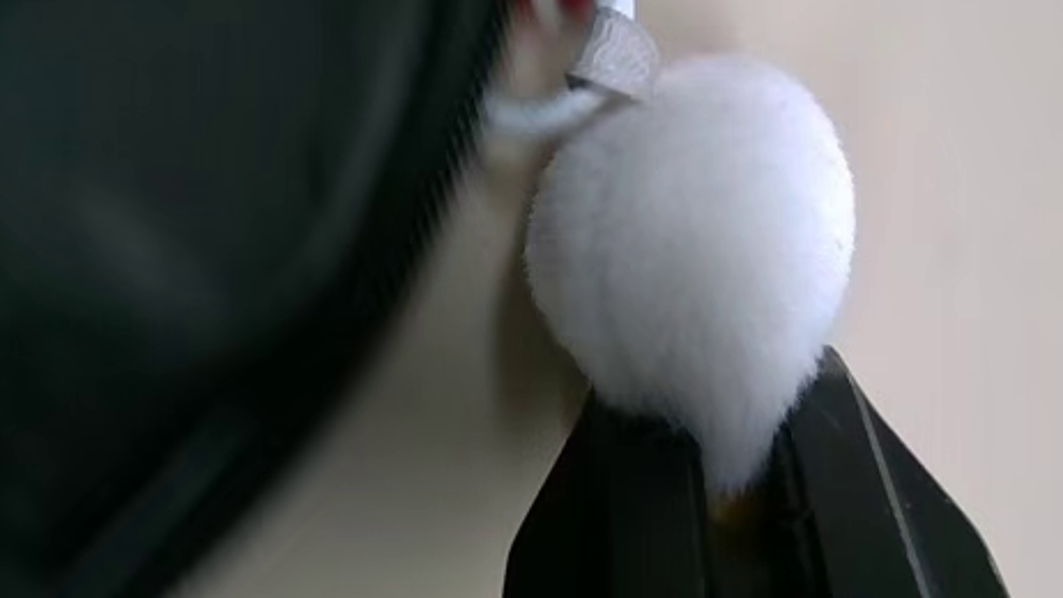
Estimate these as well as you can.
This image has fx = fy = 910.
Ignore everything else; how wide is the white fluffy charm located at (686, 238)?
Answer: 1.1 in
What's the camera depth reading for the white fluffy charm located at (686, 238)?
Answer: 2.8 in
